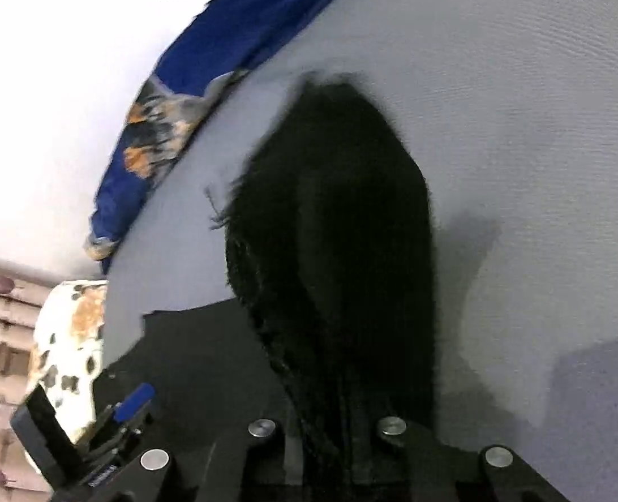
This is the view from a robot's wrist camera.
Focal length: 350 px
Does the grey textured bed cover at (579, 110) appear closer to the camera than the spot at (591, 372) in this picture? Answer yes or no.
no
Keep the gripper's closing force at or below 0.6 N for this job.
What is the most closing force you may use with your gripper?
I may use at most 0.6 N of closing force.
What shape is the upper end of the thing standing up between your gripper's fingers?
It narrows towards the top into a blunt, rounded point.
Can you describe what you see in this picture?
A piece of black fabric with a frayed edge stands up at my gripper over a grey cloth surface, with more black fabric beside it and blue patterned and pale spotted cloths off to the left.
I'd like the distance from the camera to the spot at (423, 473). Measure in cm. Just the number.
5.7
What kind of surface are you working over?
I am working over a grey, cloth-covered surface that looks like a bed.
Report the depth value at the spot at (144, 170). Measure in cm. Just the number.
57.6
